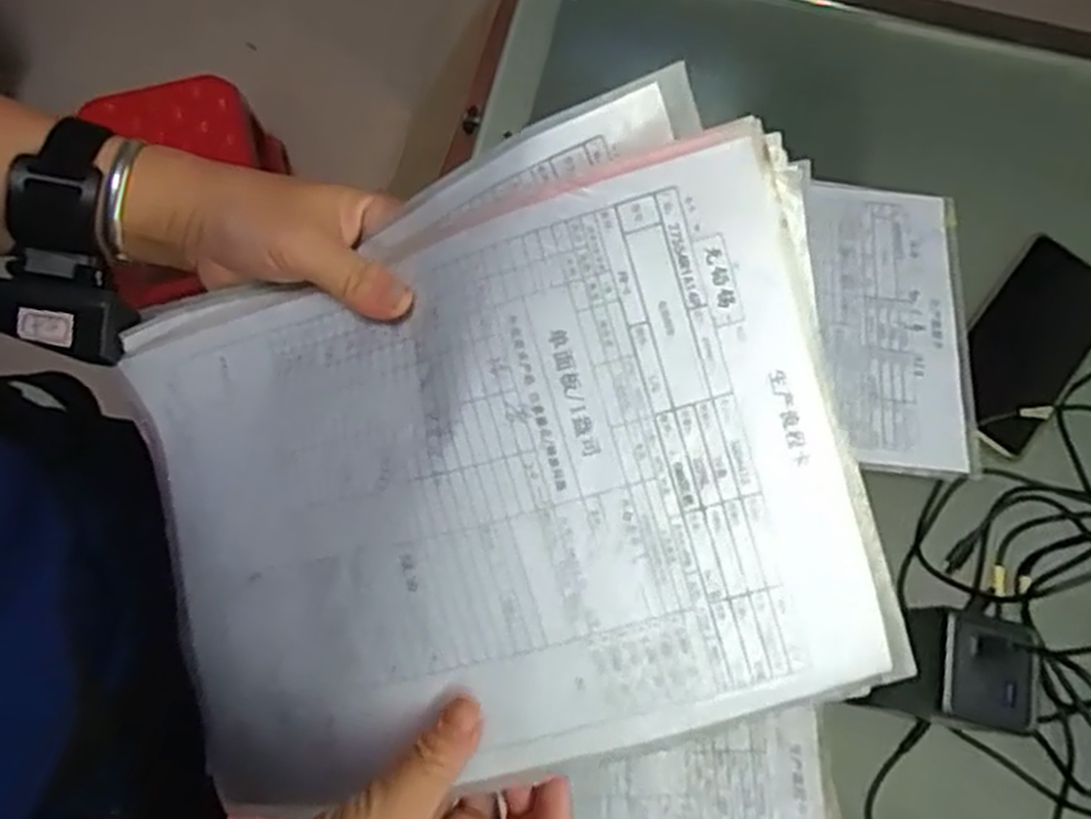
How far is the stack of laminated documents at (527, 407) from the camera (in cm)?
37.5
